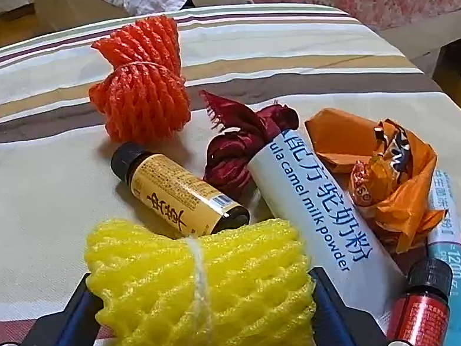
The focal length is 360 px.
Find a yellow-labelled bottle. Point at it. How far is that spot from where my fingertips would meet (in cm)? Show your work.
Where the fingertips would meet: pixel (201, 283), depth: about 13.1 cm
Yellow-labelled bottle: pixel (176, 198), depth: about 14.3 cm
Forward = object depth - fingertip depth = 14.3 - 13.1 = 1.2 cm
Right of the fingertips: about -1.0 cm
Down from the fingertips: about -3.1 cm
Distance = sqrt(forward^2 + right^2 + down^2) = sqrt(1.2^2 + (-1.0)^2 + (-3.1)^2) = 3.5 cm
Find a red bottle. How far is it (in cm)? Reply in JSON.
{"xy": [419, 311], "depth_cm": 10.2}
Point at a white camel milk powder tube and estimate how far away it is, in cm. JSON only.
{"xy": [322, 222], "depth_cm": 13.0}
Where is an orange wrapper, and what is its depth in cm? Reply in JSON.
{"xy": [381, 175], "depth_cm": 12.5}
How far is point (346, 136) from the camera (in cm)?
17.2
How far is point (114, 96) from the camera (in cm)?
16.8
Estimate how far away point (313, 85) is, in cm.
23.3
